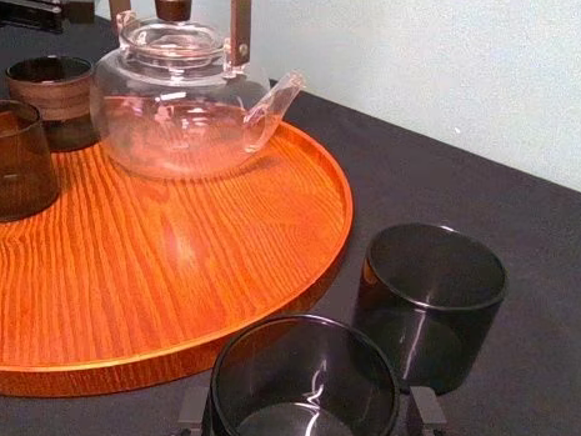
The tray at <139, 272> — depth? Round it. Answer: 12 inches
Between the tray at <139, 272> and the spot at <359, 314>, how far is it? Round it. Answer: 5 inches
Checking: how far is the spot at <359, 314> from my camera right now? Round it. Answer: 10 inches
